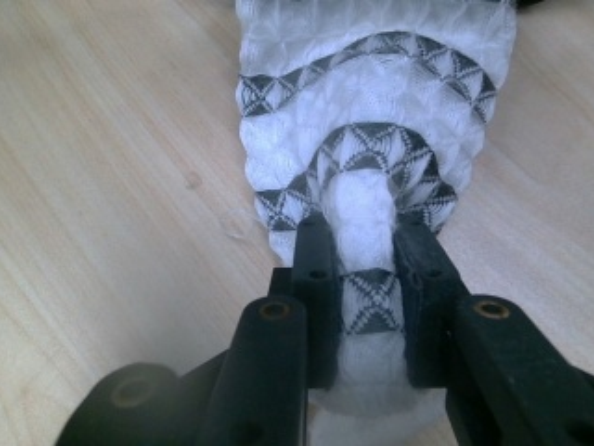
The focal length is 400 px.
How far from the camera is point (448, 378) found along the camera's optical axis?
2.96 inches

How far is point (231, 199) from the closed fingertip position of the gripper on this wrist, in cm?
4.6

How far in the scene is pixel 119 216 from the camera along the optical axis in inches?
5.49

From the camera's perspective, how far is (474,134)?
0.310ft

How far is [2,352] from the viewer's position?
135 millimetres

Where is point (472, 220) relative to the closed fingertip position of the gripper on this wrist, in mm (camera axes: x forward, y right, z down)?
(9, 38, -7)

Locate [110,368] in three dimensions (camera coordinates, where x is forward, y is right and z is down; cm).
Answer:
(12.7, -5.7, 4.5)

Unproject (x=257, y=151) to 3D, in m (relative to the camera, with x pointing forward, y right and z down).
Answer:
(0.104, -0.010, -0.018)

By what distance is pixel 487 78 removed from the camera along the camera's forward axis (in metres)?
0.094

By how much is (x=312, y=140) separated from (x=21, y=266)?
11.1 cm

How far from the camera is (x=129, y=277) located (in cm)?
13.4

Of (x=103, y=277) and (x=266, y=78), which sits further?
(x=103, y=277)

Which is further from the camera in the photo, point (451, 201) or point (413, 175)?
point (451, 201)

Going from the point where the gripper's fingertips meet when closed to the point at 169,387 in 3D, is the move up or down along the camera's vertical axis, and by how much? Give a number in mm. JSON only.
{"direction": "down", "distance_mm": 17}

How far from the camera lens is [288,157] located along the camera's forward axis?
0.328 ft

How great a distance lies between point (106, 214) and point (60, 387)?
2.19 inches

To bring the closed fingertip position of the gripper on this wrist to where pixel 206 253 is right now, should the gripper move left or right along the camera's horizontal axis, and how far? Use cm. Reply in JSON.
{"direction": "left", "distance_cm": 4.5}

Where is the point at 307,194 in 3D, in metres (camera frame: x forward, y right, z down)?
(0.097, 0.003, -0.007)

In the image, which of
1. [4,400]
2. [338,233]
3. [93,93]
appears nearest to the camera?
[338,233]

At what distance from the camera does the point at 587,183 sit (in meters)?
0.118

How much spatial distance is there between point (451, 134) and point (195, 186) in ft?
0.276

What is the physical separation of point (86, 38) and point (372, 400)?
16.4 centimetres

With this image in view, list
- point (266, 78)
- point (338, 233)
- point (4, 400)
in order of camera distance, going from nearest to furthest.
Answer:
point (338, 233), point (266, 78), point (4, 400)

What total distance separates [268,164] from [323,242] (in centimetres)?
2.8

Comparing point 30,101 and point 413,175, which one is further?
point 30,101

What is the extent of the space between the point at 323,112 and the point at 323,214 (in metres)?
0.025

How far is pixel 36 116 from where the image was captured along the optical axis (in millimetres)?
154
